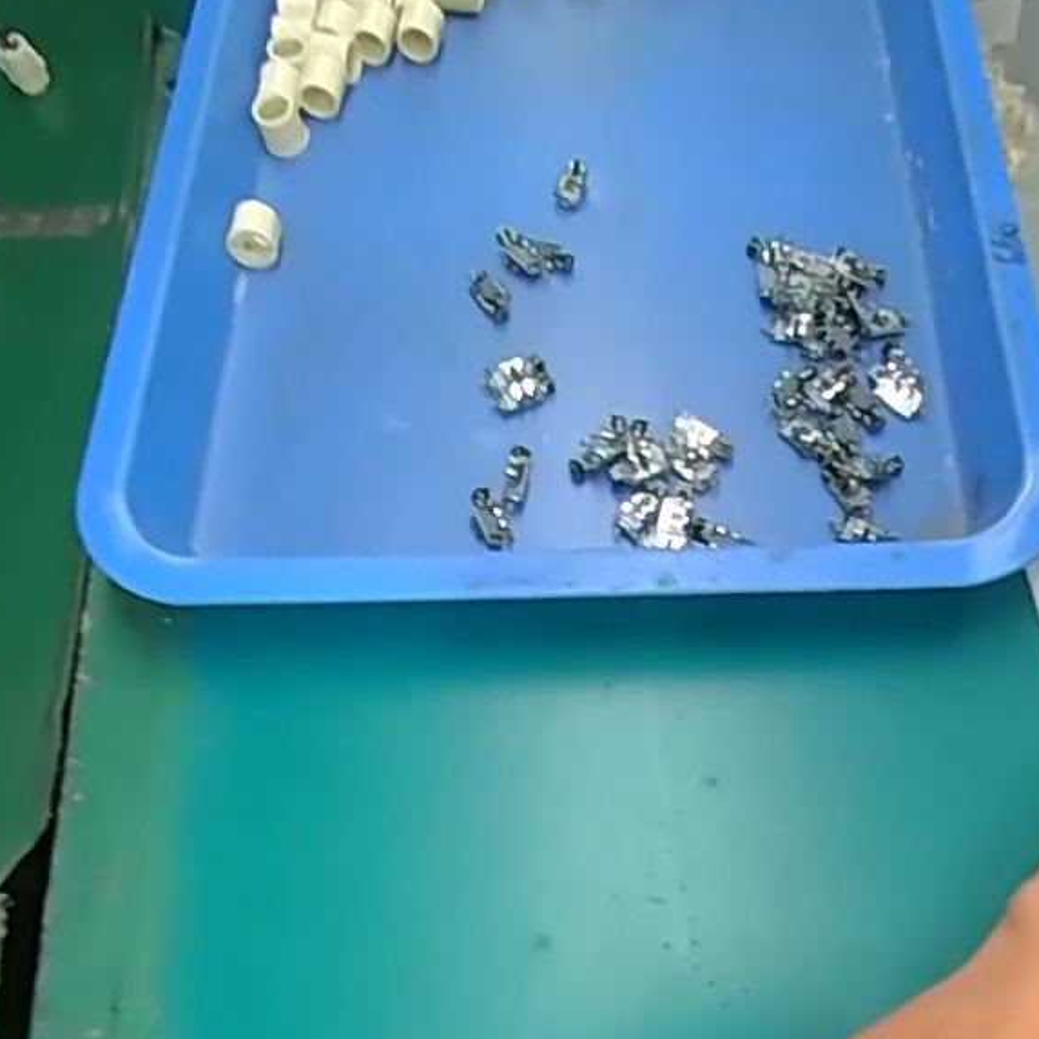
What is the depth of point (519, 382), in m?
0.402
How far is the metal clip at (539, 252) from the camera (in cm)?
42.6
